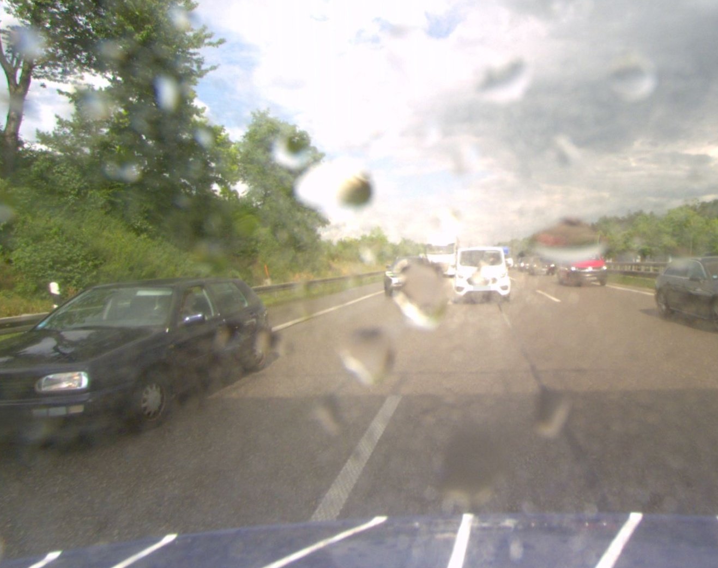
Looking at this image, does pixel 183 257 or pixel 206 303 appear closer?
pixel 206 303

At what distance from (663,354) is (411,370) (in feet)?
13.4

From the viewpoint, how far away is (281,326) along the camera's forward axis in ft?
46.8

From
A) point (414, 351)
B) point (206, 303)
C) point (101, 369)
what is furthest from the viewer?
point (414, 351)

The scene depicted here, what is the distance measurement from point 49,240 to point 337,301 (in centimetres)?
965

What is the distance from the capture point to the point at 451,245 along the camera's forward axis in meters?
43.5

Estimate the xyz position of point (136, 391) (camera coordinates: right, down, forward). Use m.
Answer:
(-1.91, 0.96, 5.12)

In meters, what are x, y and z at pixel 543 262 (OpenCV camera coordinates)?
(15.96, -1.82, 39.84)

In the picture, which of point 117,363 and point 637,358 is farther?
point 637,358

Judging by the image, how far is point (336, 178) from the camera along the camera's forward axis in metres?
40.5

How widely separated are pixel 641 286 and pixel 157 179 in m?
23.2

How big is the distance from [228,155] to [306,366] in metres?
26.9

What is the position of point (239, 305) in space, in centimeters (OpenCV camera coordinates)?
(-155, 30, 758)

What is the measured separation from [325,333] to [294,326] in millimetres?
2176

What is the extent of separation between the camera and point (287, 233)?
116 ft

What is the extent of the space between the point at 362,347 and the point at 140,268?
11.7 metres

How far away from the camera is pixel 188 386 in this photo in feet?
19.5

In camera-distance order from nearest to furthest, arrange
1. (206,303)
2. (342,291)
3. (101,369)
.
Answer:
(101,369) → (206,303) → (342,291)

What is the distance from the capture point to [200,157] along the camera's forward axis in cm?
2680

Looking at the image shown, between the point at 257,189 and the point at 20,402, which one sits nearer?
the point at 20,402

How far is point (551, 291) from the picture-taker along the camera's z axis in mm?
21971

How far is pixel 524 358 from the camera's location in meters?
7.69

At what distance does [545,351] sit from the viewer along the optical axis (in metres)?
8.36
